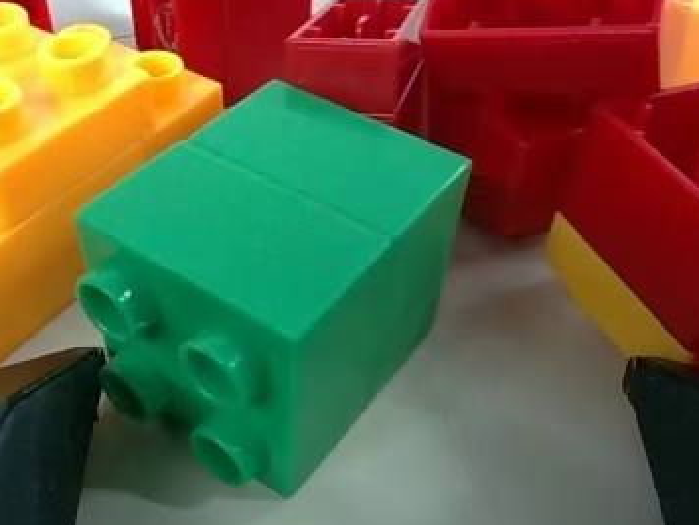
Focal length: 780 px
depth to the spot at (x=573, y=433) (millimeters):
103
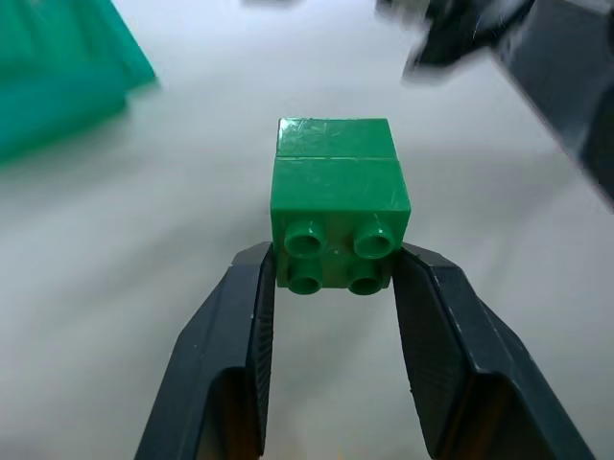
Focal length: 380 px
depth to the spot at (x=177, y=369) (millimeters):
61
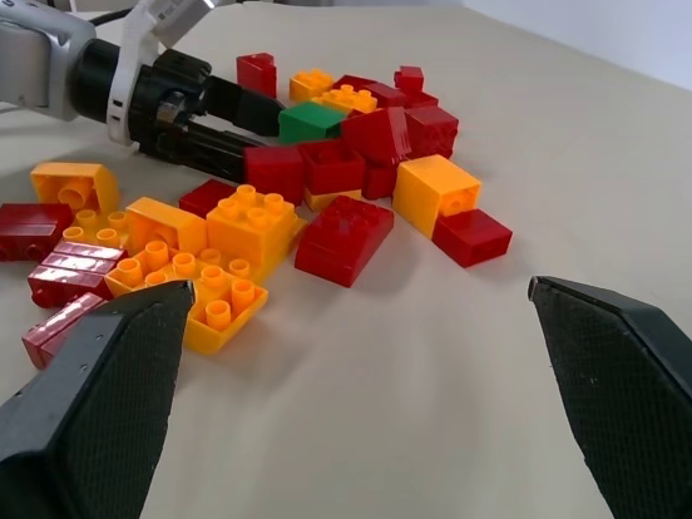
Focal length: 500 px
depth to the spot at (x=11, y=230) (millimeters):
223
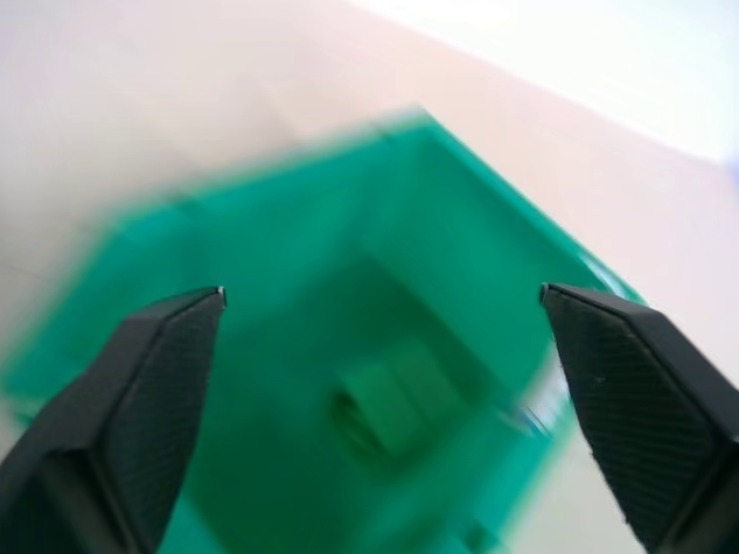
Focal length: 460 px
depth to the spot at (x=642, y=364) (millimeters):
68
